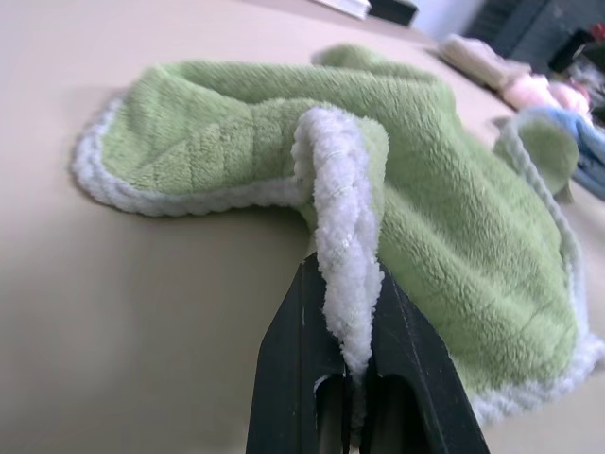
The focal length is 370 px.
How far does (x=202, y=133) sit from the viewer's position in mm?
128

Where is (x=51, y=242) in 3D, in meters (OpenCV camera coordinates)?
(-0.079, 0.004, 0.115)

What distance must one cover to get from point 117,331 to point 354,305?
0.246 feet

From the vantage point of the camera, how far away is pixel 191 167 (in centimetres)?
12.8

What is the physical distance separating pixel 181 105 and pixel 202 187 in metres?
0.040

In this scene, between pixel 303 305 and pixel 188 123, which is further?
pixel 188 123

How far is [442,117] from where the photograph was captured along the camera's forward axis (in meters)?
0.124

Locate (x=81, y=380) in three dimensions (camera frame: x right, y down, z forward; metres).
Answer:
(-0.056, 0.039, 0.093)

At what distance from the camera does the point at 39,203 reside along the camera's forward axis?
122mm

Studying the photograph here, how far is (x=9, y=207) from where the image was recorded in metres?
0.118

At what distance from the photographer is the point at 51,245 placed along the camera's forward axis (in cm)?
11.5

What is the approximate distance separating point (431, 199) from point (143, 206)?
9.8cm

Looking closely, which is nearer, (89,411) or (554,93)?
(89,411)

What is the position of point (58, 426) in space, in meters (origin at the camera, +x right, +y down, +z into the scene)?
(-0.057, 0.046, 0.085)

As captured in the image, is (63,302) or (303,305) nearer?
(303,305)

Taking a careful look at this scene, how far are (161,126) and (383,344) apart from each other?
0.118 meters

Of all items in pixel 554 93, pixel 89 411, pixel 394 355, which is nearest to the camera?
pixel 394 355

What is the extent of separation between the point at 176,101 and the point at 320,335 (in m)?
0.121

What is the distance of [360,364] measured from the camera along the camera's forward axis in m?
0.062

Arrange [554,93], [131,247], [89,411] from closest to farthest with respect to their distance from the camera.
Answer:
1. [89,411]
2. [131,247]
3. [554,93]

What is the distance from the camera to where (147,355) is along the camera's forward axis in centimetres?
10.2

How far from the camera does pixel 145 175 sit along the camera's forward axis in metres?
0.130

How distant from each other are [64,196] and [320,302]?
4.21 inches
